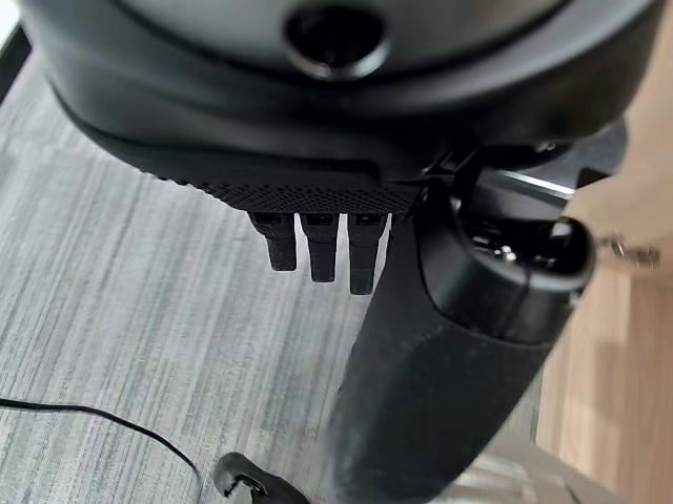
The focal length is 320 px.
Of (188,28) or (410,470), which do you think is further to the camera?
(410,470)

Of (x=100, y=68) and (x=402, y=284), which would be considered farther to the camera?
(x=402, y=284)

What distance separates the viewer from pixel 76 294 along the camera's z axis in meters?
0.55

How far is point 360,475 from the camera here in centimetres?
9.3

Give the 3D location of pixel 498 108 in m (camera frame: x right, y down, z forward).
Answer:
(0.021, -0.022, 0.046)

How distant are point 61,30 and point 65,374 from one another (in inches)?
26.80

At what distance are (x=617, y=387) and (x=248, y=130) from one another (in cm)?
60.5

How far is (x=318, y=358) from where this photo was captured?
0.56 m

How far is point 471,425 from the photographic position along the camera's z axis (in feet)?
0.25

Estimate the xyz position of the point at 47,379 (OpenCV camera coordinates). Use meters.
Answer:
(-0.500, 0.190, 0.518)

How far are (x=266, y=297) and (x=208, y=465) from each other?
0.928 ft

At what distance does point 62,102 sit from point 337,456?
4.14 inches

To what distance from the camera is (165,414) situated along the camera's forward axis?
52.1 cm

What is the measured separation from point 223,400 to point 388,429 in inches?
21.18

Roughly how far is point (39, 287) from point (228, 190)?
69.3 cm

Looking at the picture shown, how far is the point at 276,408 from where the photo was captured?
539 millimetres

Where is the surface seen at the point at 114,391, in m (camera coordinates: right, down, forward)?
(-0.391, 0.209, 0.523)

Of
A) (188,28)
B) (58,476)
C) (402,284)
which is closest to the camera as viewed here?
(188,28)

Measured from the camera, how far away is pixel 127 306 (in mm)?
551

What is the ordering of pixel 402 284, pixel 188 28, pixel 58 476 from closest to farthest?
pixel 188 28 → pixel 402 284 → pixel 58 476

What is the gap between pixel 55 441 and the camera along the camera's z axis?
503 millimetres

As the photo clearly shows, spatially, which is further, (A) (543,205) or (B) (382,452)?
(B) (382,452)

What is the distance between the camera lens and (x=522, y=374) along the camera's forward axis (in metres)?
0.06
